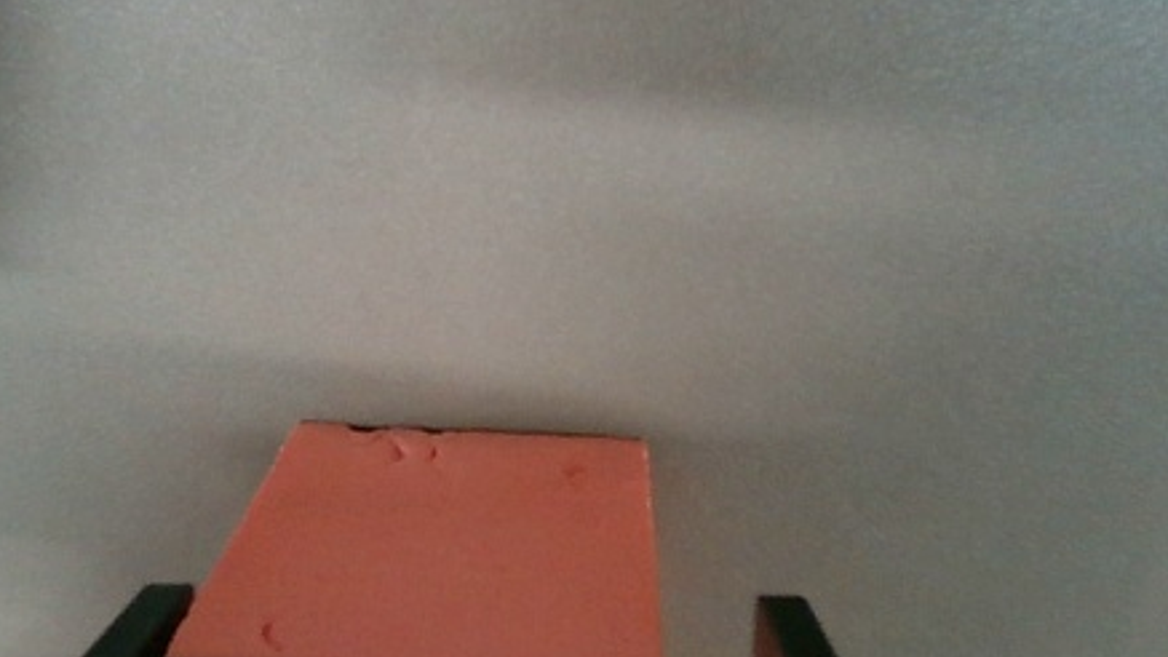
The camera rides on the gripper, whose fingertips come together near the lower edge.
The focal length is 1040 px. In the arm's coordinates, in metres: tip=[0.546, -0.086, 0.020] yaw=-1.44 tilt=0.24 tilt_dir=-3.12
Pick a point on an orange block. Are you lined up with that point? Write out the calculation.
Orange block: at (439, 639)
Spot straight below the gripper: (475, 653)
Error right in the image: about -0.002 m
Error up in the image: about 0.023 m
Image right, in the arm's axes = (cos(yaw), sin(yaw)) = (cos(-1.44), sin(-1.44)) = (0.130, -0.991)
Image up, in the arm's axes = (-sin(yaw), cos(yaw)) = (0.991, 0.130)
Move = error right * image right + error up * image up = -0.002 * (0.130, -0.991) + 0.023 * (0.991, 0.130) = (0.023, 0.005) m
New position = tip + move = (0.546, -0.086) + (0.023, 0.005) = (0.569, -0.081) m
Distance to move = sqrt(0.023^2 + 0.005^2) = 0.024 m
Lined up (within 0.02 m)? 0.024 >= 0.02, so no
